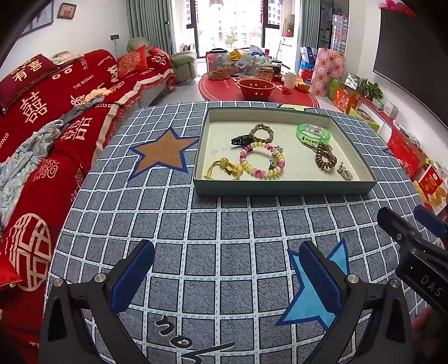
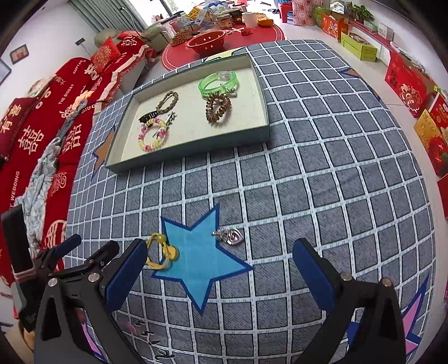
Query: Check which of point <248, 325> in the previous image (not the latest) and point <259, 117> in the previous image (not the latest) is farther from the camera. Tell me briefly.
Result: Looks like point <259, 117> in the previous image (not the latest).
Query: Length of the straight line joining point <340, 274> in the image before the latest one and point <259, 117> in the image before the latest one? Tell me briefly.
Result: It's about 35.4 cm.
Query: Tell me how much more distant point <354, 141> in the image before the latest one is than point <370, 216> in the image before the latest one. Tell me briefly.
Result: 12.7 cm.
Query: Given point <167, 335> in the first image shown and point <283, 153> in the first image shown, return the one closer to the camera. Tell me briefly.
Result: Point <167, 335> in the first image shown is in front.
